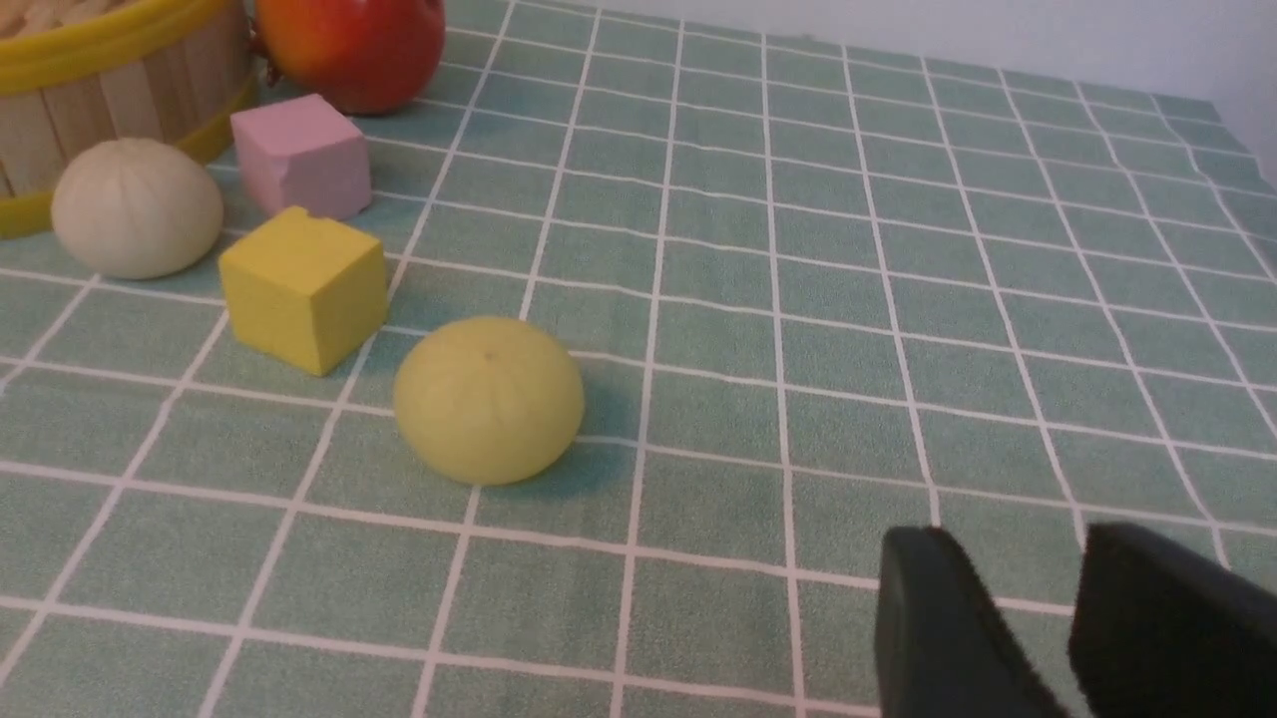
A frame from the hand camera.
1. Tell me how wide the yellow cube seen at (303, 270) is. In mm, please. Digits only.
54
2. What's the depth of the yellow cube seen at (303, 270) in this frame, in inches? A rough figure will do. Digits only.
11
